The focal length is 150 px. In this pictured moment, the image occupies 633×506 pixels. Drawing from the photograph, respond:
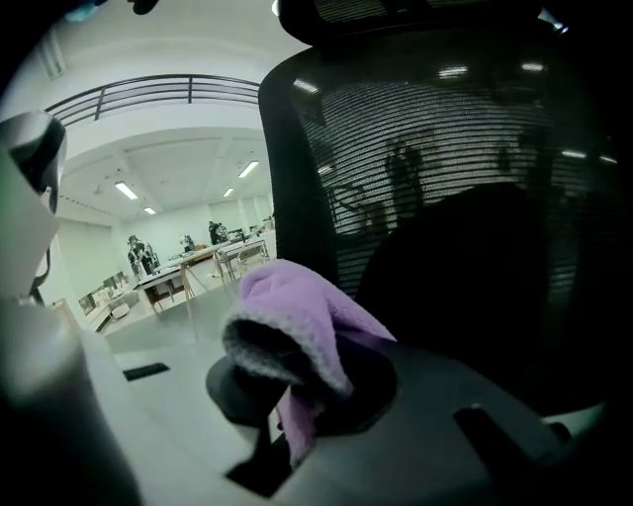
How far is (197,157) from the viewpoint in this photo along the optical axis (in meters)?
2.438
